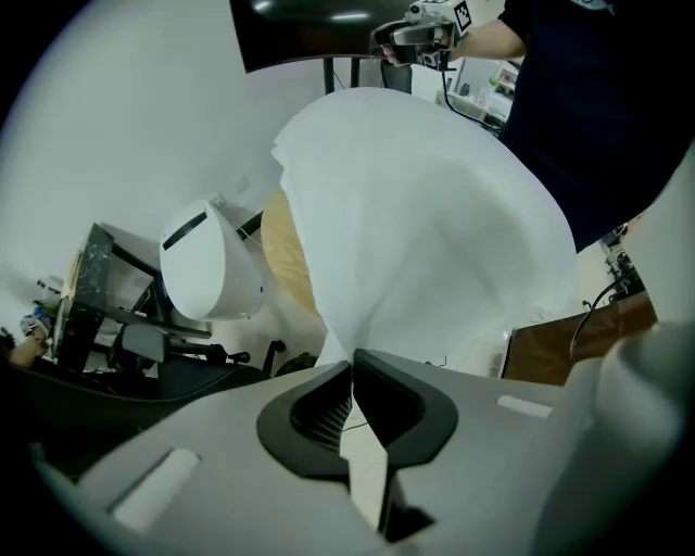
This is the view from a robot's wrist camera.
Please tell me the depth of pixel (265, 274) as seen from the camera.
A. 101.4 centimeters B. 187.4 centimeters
A. 101.4 centimeters
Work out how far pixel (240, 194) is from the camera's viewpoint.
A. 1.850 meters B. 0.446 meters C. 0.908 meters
C. 0.908 meters
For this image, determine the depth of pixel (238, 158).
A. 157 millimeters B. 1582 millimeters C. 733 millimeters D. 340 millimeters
C. 733 millimeters
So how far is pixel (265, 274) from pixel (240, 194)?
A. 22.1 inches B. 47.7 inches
A. 22.1 inches
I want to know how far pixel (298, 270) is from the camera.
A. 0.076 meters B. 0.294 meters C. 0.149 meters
B. 0.294 meters
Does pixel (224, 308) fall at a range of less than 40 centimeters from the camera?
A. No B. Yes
A. No
